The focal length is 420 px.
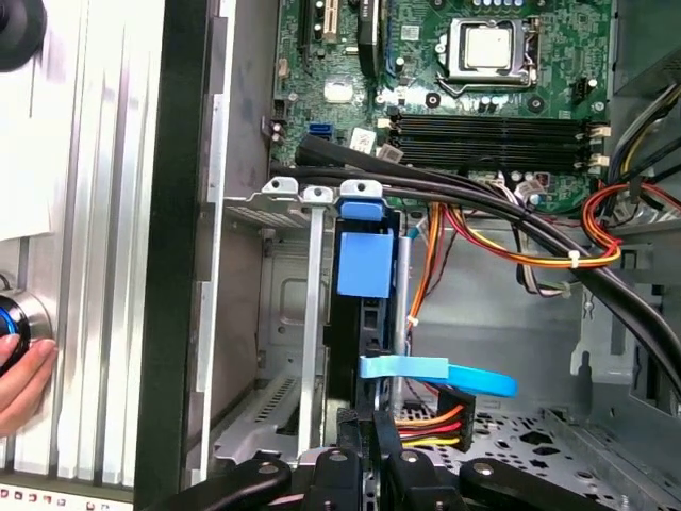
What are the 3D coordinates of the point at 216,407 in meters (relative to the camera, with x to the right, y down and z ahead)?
(-0.066, 0.078, 0.222)

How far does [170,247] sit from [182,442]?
7.6 cm

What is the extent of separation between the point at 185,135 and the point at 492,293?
249mm

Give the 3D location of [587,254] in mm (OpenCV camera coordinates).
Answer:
(135, -3, 228)

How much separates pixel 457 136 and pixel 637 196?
0.399 feet

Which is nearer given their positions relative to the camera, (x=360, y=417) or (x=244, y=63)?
(x=360, y=417)

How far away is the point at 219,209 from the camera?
0.556 ft

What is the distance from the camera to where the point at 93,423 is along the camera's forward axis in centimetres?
35.0

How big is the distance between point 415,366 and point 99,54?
0.369 m

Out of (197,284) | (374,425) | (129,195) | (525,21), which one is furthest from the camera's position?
(129,195)

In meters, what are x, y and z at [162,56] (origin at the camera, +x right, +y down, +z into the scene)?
(-0.071, -0.081, 0.165)

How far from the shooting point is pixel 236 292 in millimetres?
271

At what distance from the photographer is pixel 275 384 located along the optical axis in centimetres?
29.5

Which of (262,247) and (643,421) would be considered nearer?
(643,421)

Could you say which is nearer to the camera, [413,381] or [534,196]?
[534,196]

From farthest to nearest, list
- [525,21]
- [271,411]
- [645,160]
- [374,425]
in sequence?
[525,21] > [645,160] > [271,411] > [374,425]

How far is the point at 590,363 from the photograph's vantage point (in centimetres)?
26.0

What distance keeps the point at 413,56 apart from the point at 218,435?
287 mm

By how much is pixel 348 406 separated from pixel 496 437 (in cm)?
14.3

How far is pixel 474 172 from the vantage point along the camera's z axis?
0.303m

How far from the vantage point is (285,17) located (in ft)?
1.062

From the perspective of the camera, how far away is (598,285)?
22.4cm

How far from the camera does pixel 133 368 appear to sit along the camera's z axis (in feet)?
1.140
